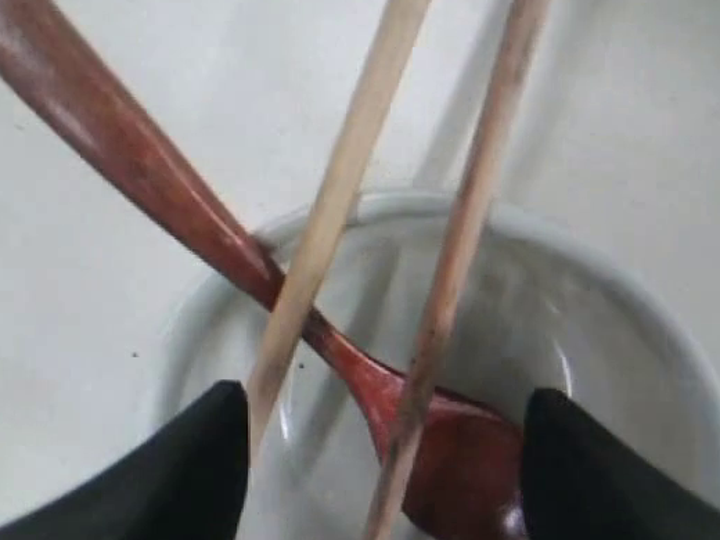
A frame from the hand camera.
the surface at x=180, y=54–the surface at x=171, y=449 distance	13.1cm
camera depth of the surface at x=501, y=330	18.8cm
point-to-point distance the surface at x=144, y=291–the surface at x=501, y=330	10.7cm
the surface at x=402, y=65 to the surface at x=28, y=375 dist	15.5cm
